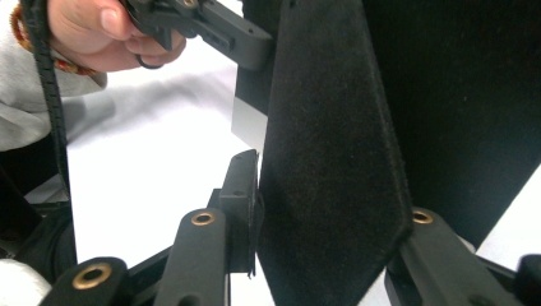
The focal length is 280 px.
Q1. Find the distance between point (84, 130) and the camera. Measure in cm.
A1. 27.3

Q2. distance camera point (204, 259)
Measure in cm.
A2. 5.6

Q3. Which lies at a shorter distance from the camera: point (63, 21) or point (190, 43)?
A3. point (63, 21)

